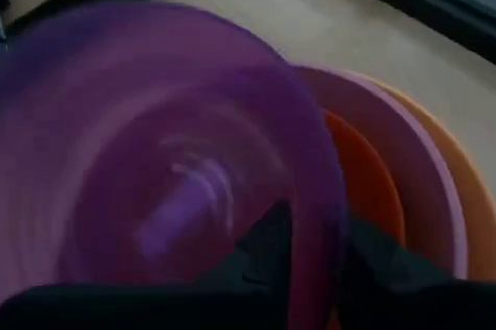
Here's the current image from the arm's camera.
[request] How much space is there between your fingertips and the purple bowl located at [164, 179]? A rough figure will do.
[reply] Measured at the fingertips, my distance to the purple bowl located at [164, 179] is 0.06m.
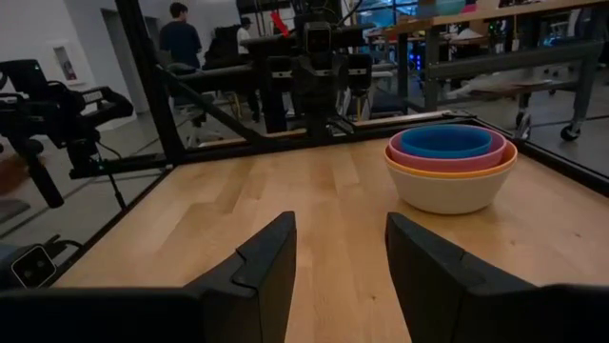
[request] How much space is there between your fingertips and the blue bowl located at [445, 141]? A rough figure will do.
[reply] Measured at the fingertips, my distance to the blue bowl located at [445, 141] is 0.45m.
